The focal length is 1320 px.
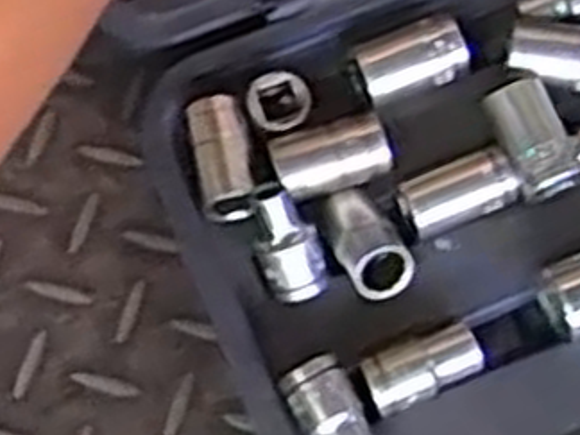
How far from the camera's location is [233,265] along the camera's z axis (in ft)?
1.468

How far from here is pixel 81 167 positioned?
0.498 metres

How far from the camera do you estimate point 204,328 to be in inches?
18.40

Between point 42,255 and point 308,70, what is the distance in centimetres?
11.9

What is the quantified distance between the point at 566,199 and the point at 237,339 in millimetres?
120

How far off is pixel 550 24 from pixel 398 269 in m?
0.102

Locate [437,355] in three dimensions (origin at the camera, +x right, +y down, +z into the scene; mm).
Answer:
(47, 44, 423)

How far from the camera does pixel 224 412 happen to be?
0.462m

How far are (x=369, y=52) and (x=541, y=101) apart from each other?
6.1cm

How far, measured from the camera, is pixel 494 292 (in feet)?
1.435

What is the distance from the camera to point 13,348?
0.472m

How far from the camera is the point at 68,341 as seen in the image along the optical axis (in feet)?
1.542

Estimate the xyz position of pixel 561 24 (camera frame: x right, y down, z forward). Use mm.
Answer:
(94, -67, 452)

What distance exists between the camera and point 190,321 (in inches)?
18.40

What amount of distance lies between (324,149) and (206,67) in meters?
0.054

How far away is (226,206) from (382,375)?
0.077 m

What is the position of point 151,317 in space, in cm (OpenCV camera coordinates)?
(-4.9, 3.5, 47.0)

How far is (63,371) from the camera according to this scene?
0.467 m
